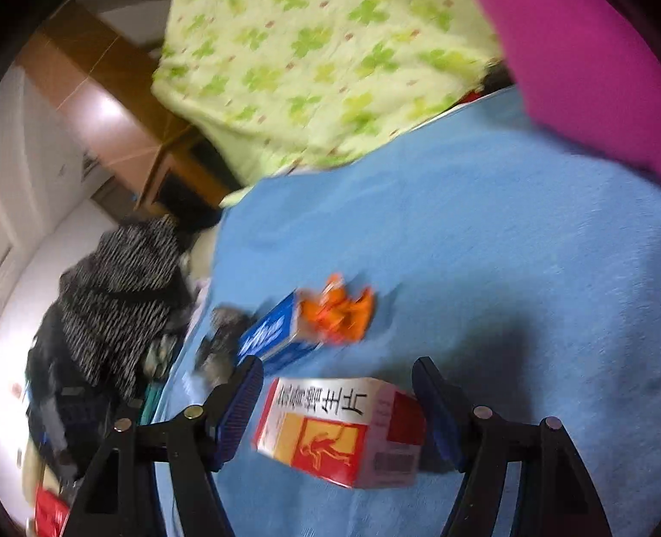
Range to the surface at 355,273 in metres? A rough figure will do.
roughly 0.25 m

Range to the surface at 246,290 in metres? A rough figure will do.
roughly 0.44 m

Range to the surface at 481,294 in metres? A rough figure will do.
roughly 0.14 m

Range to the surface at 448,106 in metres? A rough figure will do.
roughly 0.46 m

